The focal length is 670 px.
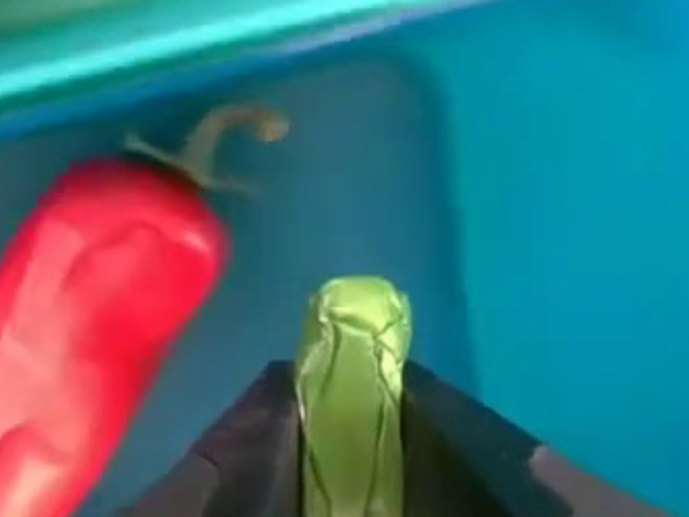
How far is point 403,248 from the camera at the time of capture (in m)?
0.163

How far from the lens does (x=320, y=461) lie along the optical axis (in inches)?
3.52

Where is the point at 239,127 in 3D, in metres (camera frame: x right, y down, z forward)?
(-0.023, -0.028, 0.143)

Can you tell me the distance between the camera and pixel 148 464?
16.3cm

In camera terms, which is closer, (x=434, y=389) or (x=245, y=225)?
(x=434, y=389)

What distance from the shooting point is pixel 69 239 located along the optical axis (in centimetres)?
11.5

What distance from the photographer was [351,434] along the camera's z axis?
9.0 cm

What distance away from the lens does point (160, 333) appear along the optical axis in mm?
121

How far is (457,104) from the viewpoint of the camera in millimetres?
149

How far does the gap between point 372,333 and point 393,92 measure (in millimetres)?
73

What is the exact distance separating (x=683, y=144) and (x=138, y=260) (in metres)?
0.086

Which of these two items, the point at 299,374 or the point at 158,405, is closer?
the point at 299,374

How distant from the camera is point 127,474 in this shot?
163 millimetres

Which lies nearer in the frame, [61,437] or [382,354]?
[382,354]

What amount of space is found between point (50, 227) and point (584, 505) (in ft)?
0.315

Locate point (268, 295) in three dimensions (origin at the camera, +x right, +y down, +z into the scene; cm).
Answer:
(-1.8, 0.9, 15.8)

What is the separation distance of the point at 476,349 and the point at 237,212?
7.0 cm

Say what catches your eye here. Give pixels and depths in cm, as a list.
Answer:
- red pepper (65, 354): 11.4 cm
